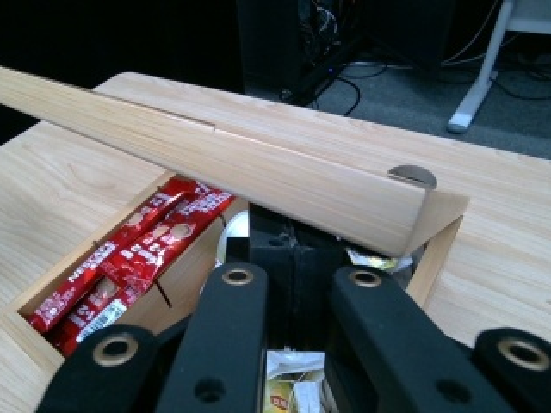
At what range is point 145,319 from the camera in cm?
24.5

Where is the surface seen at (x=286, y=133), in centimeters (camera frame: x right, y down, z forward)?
(1.3, -9.3, 47.7)

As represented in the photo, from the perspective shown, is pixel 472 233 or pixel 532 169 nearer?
pixel 472 233

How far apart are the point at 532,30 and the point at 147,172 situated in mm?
1647

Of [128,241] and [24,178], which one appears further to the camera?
[24,178]

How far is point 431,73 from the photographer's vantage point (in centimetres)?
155.0

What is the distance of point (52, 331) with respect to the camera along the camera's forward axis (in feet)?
0.808

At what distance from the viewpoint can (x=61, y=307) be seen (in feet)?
0.782

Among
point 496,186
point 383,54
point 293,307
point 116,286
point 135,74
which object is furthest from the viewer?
point 383,54

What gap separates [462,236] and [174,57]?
1.333 metres

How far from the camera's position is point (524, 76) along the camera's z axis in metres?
1.698

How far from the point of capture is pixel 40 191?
44.7cm

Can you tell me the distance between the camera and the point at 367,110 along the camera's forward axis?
5.374 feet

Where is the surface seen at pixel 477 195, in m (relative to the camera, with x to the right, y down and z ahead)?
(0.193, -0.011, 0.372)

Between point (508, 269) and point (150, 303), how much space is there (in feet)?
0.913

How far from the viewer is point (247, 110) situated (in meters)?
0.525

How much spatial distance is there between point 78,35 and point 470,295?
48.10 inches

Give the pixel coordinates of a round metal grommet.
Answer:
(412,176)
